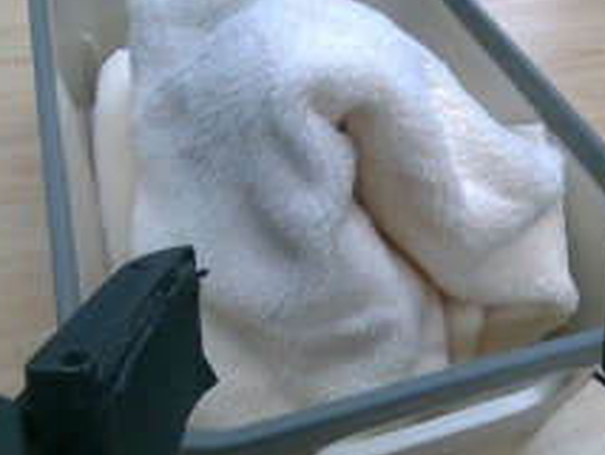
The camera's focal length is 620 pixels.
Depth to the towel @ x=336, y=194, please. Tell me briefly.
The towel @ x=336, y=194 lies at roughly 6.5 in from the camera.
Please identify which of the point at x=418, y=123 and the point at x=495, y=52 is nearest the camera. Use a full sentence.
Between the point at x=418, y=123 and the point at x=495, y=52, the one more in the foreground is the point at x=418, y=123.
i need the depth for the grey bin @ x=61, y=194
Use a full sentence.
From the lens, the grey bin @ x=61, y=194 is about 7.1 in away.
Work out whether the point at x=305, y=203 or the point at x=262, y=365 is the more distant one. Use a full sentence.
Between the point at x=262, y=365 and the point at x=305, y=203, the one that lies farther from the camera is the point at x=262, y=365.
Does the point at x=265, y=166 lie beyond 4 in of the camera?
Yes
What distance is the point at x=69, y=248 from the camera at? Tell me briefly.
The point at x=69, y=248 sits 6.6 in from the camera.
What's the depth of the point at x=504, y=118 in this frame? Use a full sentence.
In this image, the depth of the point at x=504, y=118 is roughly 10.8 in.
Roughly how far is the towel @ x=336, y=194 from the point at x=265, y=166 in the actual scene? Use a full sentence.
The Euclidean distance from the towel @ x=336, y=194 to the point at x=265, y=166 measures 0.8 in.
